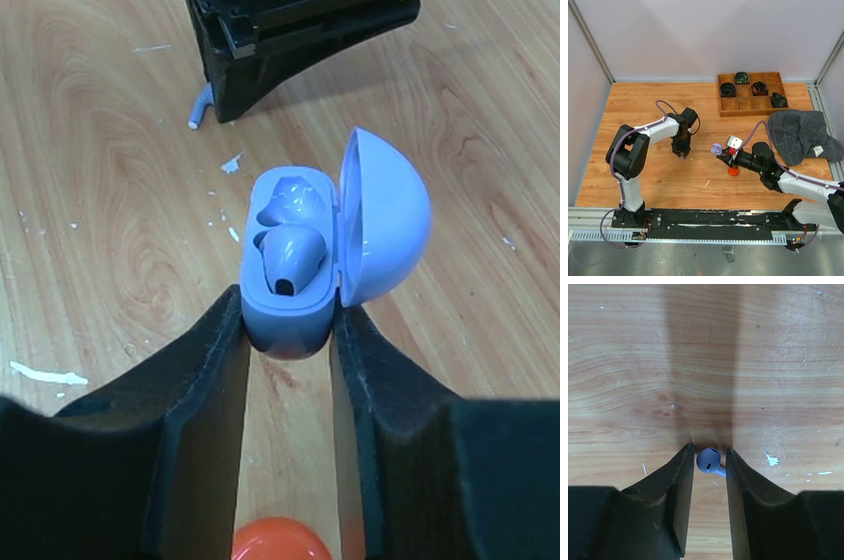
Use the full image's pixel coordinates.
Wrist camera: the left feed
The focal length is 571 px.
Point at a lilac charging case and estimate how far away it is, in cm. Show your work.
Pixel: (288, 328)
Opposite edges: (242, 300), (410, 163)
Size in the image = sqrt((410 - 242)^2 + (300 - 163)^2) = 217 px
True size ≈ 4.5 cm
Depth = focal length * true size / size in the image = 571 * 4.5 / 217 = 11.8 cm
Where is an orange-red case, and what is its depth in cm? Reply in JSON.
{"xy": [282, 556], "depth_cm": 21.4}
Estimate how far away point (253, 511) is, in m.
0.24
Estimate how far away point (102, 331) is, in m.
0.26
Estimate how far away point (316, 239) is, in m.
0.12
